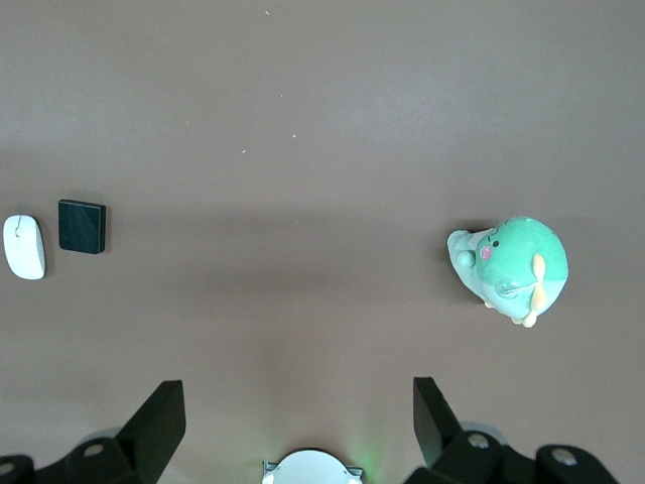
Give me the depth of the mouse at column 24, row 246.
[a] 25.6 in
[b] 8.1 in
[c] 17.4 in
[d] 11.9 in
Answer: a
Does point column 509, row 129 or point column 393, row 380 sit farther from the camera?
[a] point column 393, row 380
[b] point column 509, row 129
Answer: a
Please tell me the depth of the phone at column 83, row 227 as seen from the camera.
[a] 25.1 in
[b] 12.6 in
[c] 99.5 in
[d] 50.0 in
Answer: a
For this image, determine the depth of point column 243, row 299.
[a] 26.3 in
[b] 77.4 in
[c] 45.1 in
Answer: a
